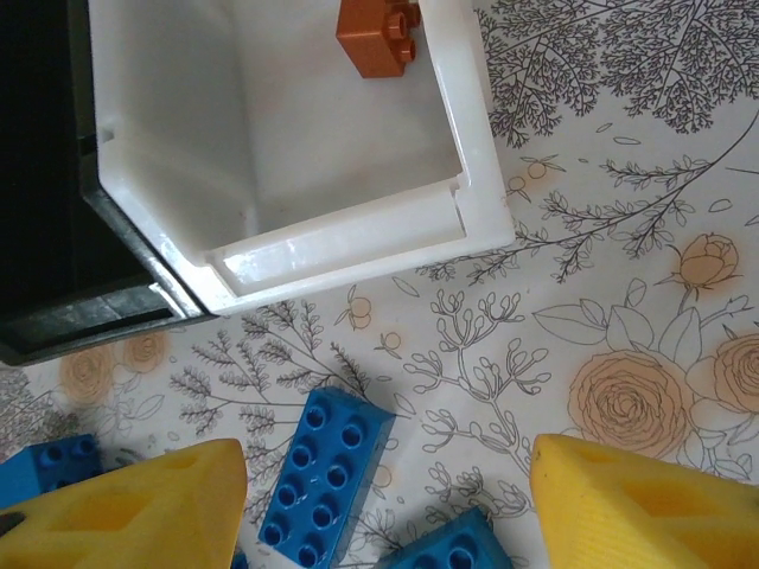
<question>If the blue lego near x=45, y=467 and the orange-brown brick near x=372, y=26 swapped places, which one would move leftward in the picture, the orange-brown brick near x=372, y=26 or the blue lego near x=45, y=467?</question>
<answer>The orange-brown brick</answer>
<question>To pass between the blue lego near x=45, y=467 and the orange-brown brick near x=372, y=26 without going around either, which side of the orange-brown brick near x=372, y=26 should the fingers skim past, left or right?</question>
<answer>Left</answer>
